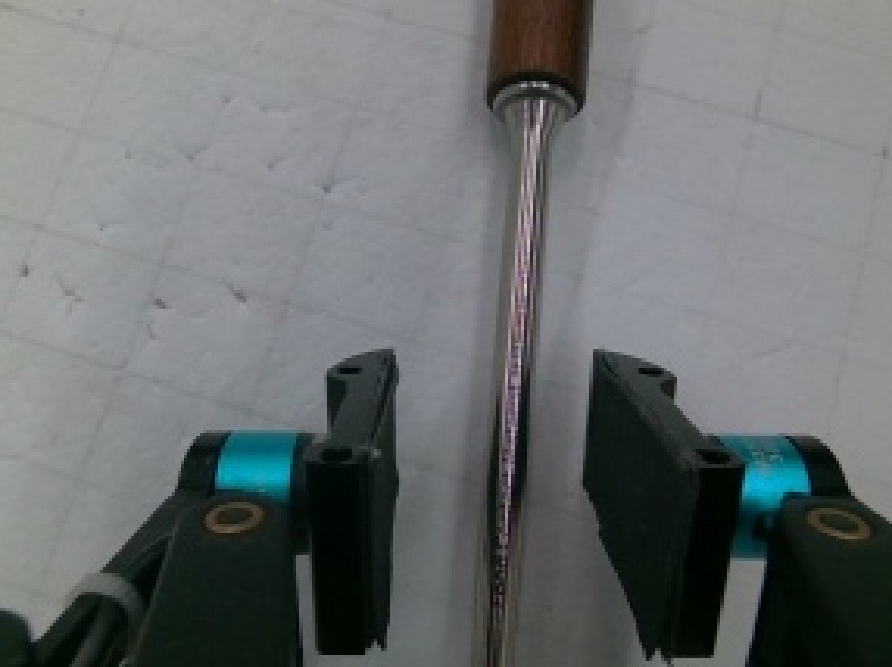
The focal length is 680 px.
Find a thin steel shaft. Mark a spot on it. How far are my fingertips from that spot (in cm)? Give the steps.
Where the fingertips would meet: at (485, 418), depth ≈ 11.4 cm
Thin steel shaft: at (534, 104), depth ≈ 11.1 cm
Forward = object depth − fingertip depth = 11.1 − 11.4 = -0.3 cm
Right of the fingertips ≈ 0.8 cm
Down from the fingertips ≈ -5.2 cm
Straight-line distance = √(forward² + right² + down²) = √((-0.3)² + 0.8² + (-5.2)²) = 5.3 cm
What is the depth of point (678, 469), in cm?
6.9
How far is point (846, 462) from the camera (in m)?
0.114
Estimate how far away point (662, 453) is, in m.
0.073
